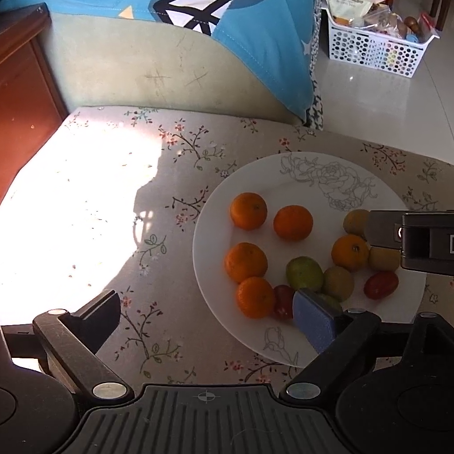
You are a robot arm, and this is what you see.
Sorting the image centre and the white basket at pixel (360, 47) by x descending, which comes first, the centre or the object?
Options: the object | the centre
the object

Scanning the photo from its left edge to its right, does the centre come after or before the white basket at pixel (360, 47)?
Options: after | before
before

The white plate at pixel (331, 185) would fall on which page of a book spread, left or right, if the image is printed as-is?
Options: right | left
right

